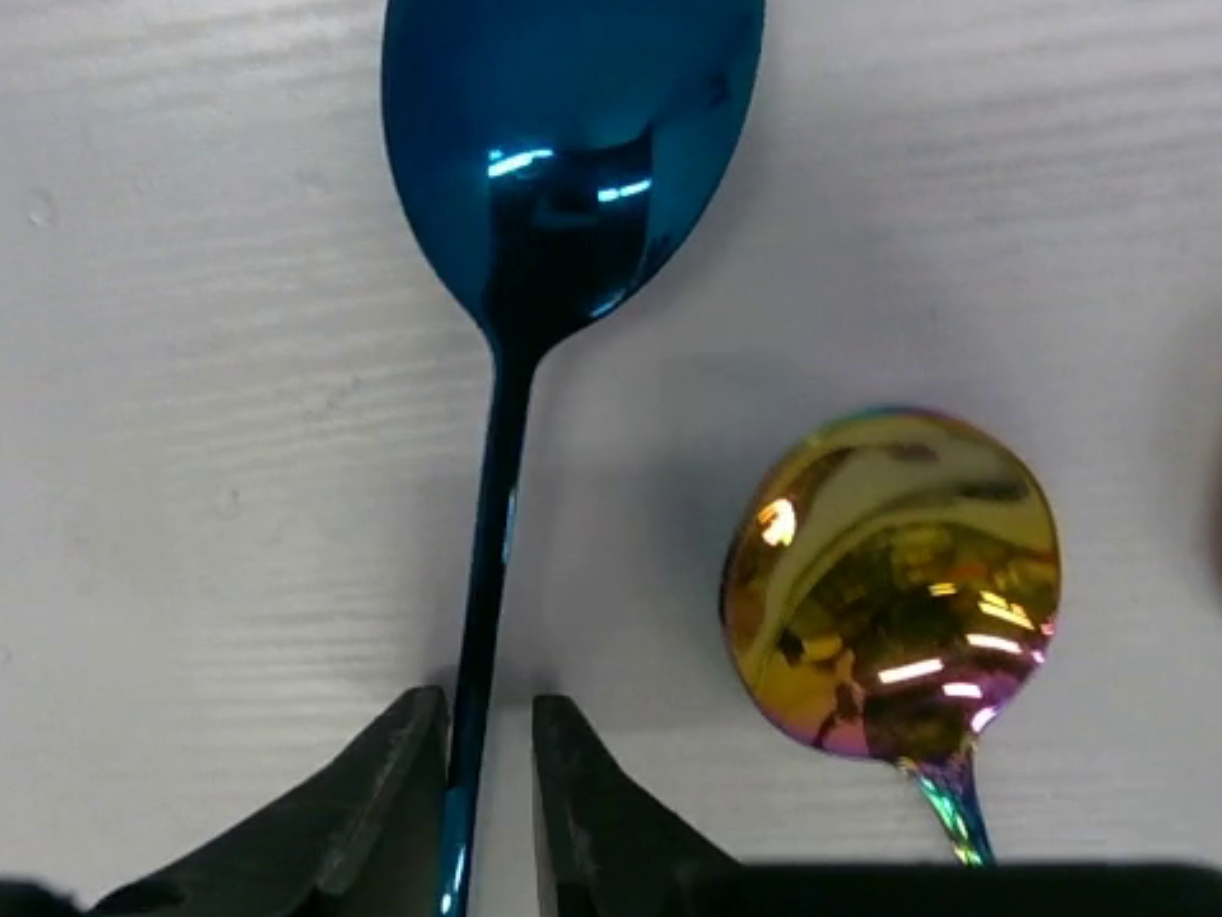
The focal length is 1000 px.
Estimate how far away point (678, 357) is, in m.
0.127
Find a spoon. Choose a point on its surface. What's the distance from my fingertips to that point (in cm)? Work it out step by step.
Where the fingertips would meet: pixel (490, 712), depth ≈ 14.9 cm
Spoon: pixel (889, 571), depth ≈ 10.4 cm
Forward = object depth - fingertip depth = 10.4 - 14.9 = -4.5 cm
Right of the fingertips ≈ 4.3 cm
Down from the fingertips ≈ -2.0 cm
Straight-line distance = √(forward² + right² + down²) = √((-4.5)² + 4.3² + (-2.0)²) = 6.5 cm
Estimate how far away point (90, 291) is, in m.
0.128
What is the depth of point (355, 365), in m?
0.130
